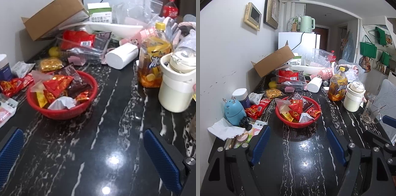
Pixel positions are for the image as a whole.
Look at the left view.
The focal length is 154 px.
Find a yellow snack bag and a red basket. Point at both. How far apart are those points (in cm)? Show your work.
Yellow snack bag: at (51, 65), depth ~ 55.8 cm
Red basket: at (62, 114), depth ~ 32.1 cm
Gap across the image ~ 15.4 cm
Depth gap = 55.8 - 32.1 = 23.7 cm
Straight-line distance = sqrt(gap across the image**2 + depth gap**2) = sqrt(15.4**2 + 23.7**2) = 28.3 cm
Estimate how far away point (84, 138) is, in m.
0.318
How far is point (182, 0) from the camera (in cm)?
263.0
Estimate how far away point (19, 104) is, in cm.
42.1
